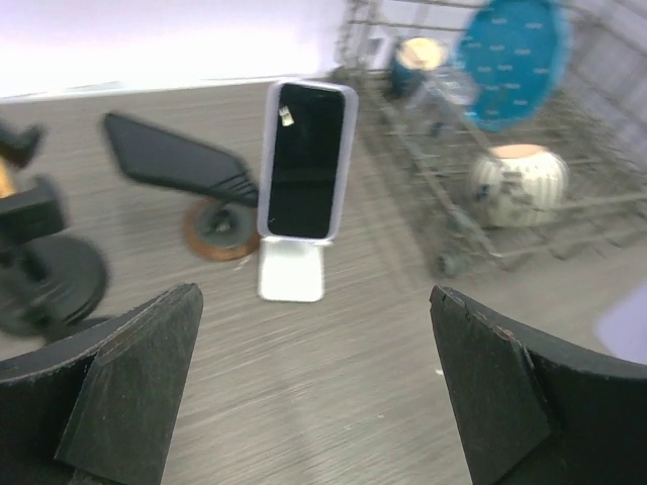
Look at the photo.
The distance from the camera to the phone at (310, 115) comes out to 0.358 meters.
